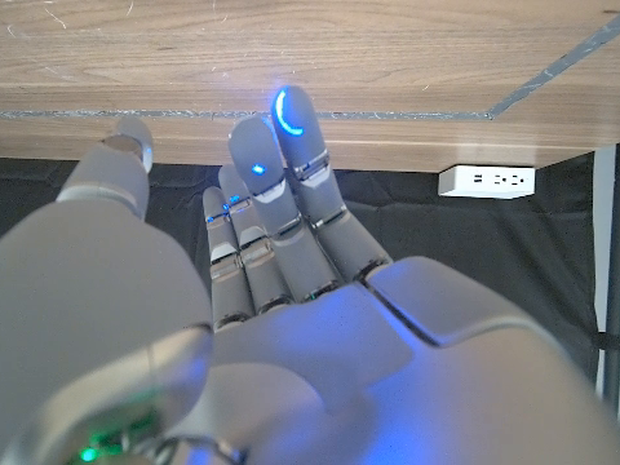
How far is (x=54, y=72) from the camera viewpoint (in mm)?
284

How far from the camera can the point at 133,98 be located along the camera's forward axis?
340 millimetres

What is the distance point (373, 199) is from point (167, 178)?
1.538 ft

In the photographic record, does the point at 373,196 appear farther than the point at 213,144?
Yes

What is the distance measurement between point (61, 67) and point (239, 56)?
198 millimetres

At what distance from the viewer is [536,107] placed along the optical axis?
365mm

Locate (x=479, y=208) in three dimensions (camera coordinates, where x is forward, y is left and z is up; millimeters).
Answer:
(645, -337, 44)

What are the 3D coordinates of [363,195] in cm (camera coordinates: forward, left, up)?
(64.9, -11.0, 7.2)

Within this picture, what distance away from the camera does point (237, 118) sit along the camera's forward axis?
395 mm

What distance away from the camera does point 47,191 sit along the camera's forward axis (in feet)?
2.06

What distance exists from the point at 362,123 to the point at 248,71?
0.18 m

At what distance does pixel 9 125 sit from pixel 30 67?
263mm

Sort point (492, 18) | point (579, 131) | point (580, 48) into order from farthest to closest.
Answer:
point (579, 131) → point (580, 48) → point (492, 18)

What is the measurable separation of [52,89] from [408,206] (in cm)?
62.7

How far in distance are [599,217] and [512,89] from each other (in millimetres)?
401

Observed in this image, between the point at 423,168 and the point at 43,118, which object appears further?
the point at 423,168

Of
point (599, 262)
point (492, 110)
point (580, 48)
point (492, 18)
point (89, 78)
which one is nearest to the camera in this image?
point (492, 18)

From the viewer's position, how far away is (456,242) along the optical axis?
64.2 centimetres

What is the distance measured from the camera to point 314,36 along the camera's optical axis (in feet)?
0.80

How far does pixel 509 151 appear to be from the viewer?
0.51 meters

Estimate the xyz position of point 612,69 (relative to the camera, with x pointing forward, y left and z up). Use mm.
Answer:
(297, -259, 130)

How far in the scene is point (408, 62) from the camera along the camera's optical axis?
28.0cm

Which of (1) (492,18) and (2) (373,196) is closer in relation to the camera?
(1) (492,18)
